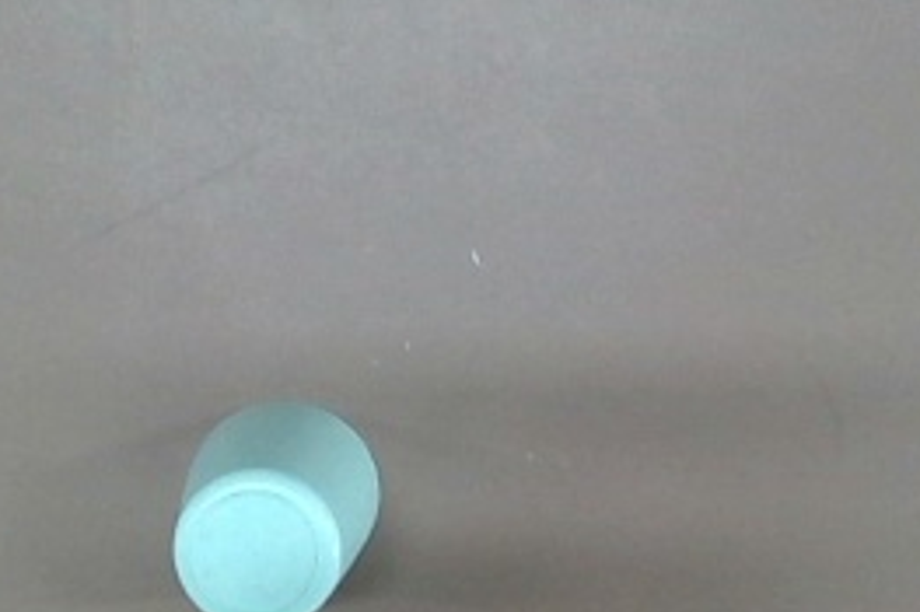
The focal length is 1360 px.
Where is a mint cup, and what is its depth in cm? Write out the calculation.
Pixel: (281, 494)
Edges: (190, 474), (356, 557)
Span in the image = √((356 - 190)² + (557 - 474)²) = 186 px
Real span ≈ 6.3 cm
Depth = focal length · real span / span in the image = 1360 · 6.3 / 186 = 46.1 cm
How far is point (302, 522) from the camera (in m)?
0.45
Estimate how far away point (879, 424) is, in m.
0.53
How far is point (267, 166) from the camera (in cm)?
52.0
